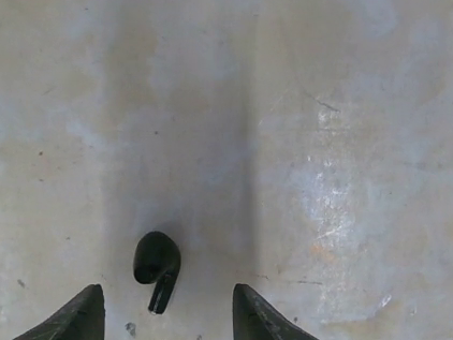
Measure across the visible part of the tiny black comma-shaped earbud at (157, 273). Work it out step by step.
Real size ≈ 1.6 cm
Opposite edges: (133, 265), (176, 279)
Size in pixels = √((176 − 133)² + (279 − 265)²) = 45 px
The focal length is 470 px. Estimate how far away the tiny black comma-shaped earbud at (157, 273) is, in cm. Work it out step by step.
Distance from the camera = focal length × real size ÷ size in pixels = 470 × 1.6 ÷ 45 = 16.7 cm
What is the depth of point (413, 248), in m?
0.157
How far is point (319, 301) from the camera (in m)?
0.166
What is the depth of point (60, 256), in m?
0.168
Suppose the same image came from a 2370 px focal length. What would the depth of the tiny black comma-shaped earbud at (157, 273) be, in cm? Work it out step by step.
Distance from the camera = focal length × real size ÷ size in pixels = 2370 × 1.6 ÷ 45 = 84.3 cm
